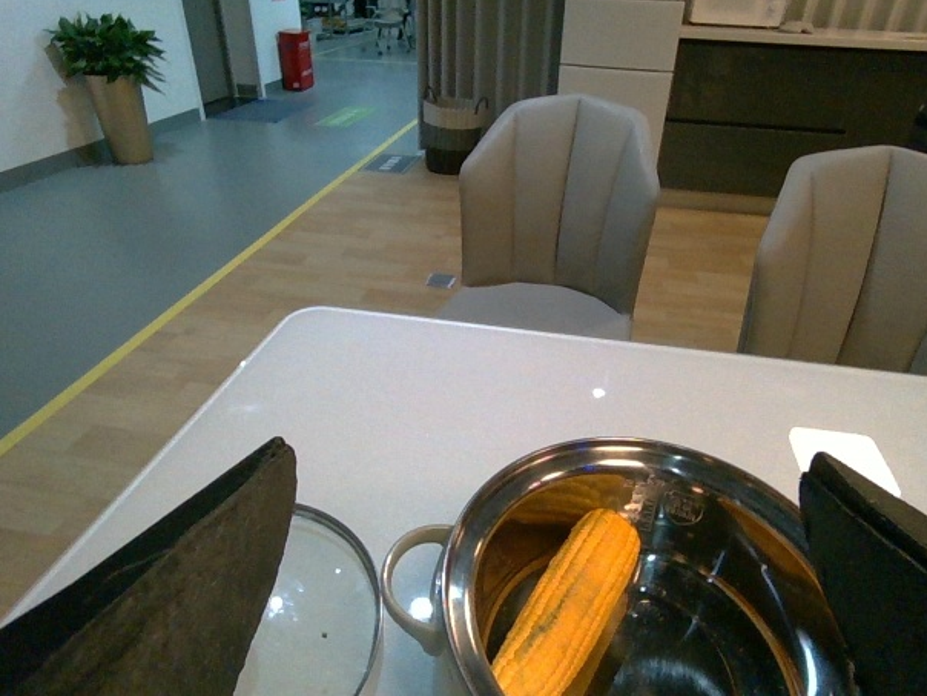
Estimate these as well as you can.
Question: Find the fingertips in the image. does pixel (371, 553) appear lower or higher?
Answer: lower

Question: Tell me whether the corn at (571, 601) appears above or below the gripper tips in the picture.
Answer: below

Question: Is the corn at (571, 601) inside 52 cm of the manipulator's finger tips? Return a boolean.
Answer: true

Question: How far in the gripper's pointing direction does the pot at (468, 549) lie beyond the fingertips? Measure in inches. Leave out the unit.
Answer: 6.6

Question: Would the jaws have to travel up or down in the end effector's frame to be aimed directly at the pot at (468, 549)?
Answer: down

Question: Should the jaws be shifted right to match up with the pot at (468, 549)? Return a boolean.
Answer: false

